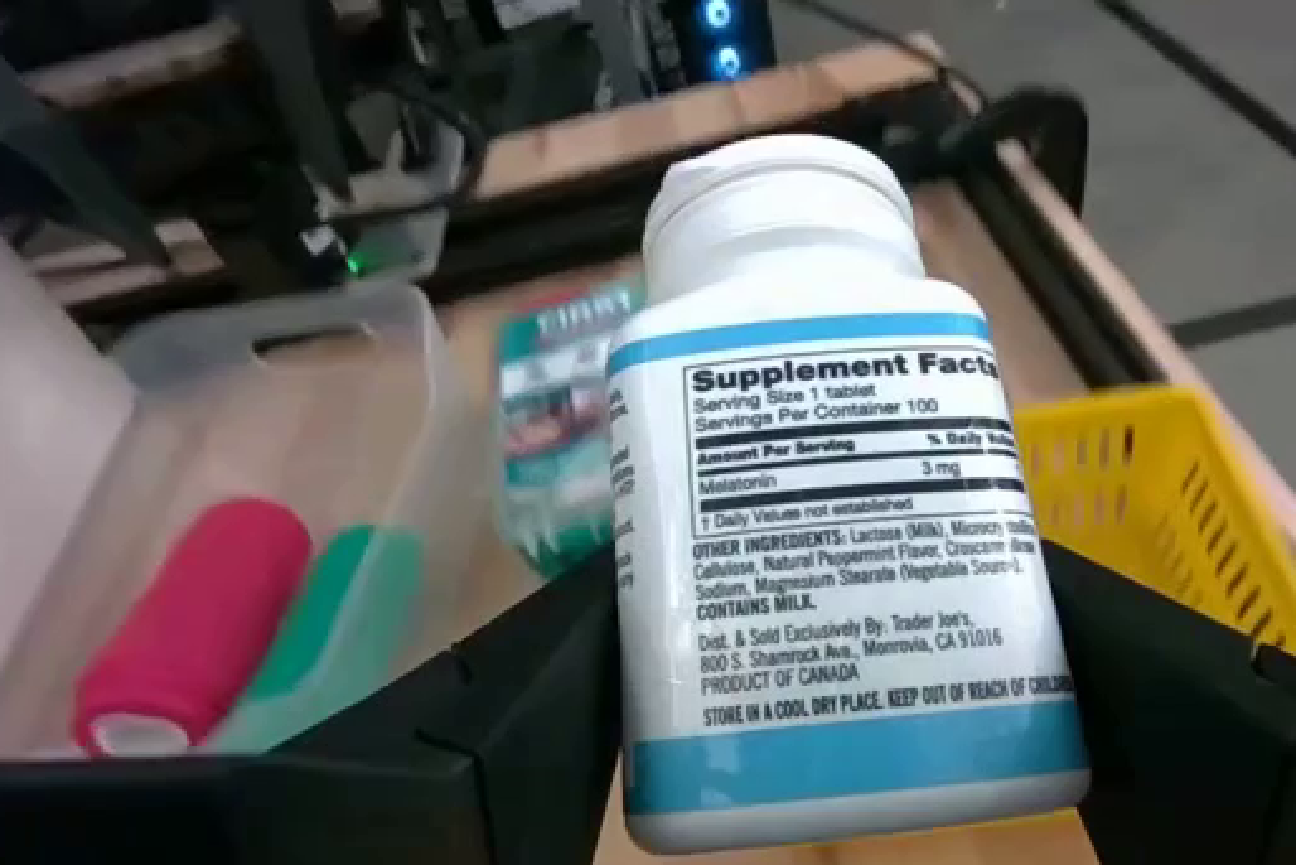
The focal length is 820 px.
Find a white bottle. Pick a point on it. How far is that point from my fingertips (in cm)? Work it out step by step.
Where the fingertips would meet: at (843, 593), depth: about 10.9 cm
White bottle: at (853, 684), depth: about 8.0 cm
Forward = object depth - fingertip depth = 8.0 - 10.9 = -2.9 cm
Right of the fingertips: about -0.2 cm
Down from the fingertips: about 0.4 cm
Distance = sqrt(forward^2 + right^2 + down^2) = sqrt((-2.9)^2 + (-0.2)^2 + 0.4^2) = 2.9 cm
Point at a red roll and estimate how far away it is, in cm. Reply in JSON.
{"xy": [170, 672], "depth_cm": 23.9}
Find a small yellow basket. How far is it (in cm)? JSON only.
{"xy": [1143, 495], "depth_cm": 26.1}
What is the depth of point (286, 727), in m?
0.23
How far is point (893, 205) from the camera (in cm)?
11.0
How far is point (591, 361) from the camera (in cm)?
31.4
